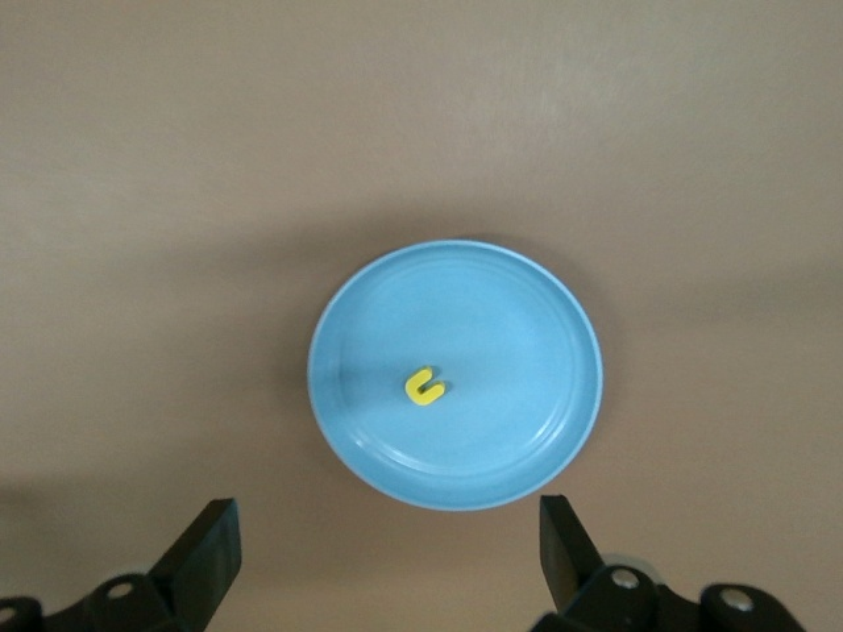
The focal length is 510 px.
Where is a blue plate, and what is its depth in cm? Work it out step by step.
Pixel: (469, 310)
Endpoints: (308, 375), (601, 375)
Size in the image = 601 - 308 = 293 px
Actual size ≈ 19.6 cm
Depth = focal length * actual size / size in the image = 510 * 19.6 / 293 = 34.1 cm
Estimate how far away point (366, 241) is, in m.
0.34
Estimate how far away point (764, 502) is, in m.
0.38
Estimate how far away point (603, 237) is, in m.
0.33
